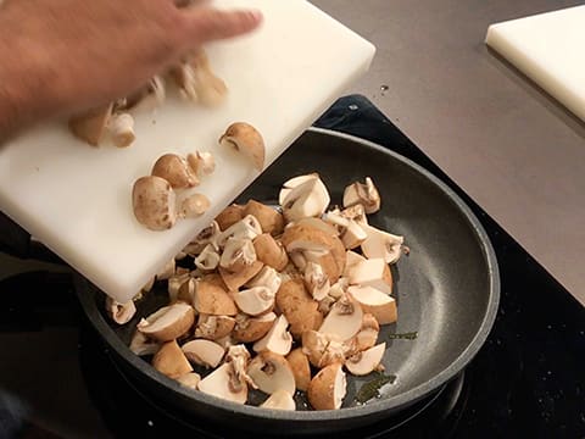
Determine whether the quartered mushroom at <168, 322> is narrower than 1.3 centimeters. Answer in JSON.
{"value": false}
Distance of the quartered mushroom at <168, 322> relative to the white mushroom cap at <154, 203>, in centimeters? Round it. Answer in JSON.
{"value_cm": 10}
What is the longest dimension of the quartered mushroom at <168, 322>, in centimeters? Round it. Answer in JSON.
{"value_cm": 4}
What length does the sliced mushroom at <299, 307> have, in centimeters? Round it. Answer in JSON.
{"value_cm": 4}
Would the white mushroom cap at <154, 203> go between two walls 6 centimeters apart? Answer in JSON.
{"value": true}
